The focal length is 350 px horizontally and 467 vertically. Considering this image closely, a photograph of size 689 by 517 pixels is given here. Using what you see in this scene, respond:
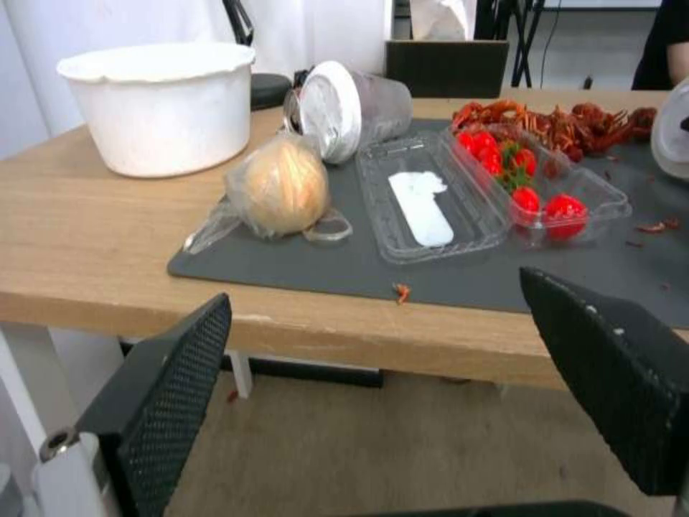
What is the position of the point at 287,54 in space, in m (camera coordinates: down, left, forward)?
(-0.364, 0.130, 0.817)

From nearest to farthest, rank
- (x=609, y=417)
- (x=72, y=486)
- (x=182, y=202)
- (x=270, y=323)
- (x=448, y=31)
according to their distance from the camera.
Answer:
1. (x=72, y=486)
2. (x=609, y=417)
3. (x=270, y=323)
4. (x=182, y=202)
5. (x=448, y=31)

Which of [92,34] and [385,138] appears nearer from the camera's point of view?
[385,138]

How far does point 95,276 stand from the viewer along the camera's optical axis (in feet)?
0.940

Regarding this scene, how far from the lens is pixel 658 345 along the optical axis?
75mm

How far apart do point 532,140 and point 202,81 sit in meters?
0.379

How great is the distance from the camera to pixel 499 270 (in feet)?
0.942

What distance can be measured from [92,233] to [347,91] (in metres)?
0.280

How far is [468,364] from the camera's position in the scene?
0.760 ft

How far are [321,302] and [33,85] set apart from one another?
3.544ft

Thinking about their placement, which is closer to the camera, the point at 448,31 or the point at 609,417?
the point at 609,417

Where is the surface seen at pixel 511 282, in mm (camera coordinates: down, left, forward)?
(11, -133, 277)

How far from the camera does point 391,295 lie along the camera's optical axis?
10.24 inches

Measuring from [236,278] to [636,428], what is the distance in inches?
9.86

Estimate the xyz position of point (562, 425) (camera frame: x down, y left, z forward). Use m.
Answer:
(0.392, -0.708, 1.131)

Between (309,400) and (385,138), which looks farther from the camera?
(309,400)

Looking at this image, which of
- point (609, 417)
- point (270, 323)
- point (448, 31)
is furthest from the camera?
point (448, 31)

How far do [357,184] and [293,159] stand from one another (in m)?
0.105

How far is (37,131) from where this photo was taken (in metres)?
0.900

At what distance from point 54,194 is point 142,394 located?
1.436 ft

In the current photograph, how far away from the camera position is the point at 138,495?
0.070 metres

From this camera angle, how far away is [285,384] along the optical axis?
1223mm

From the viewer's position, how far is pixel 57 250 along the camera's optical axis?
0.316 metres
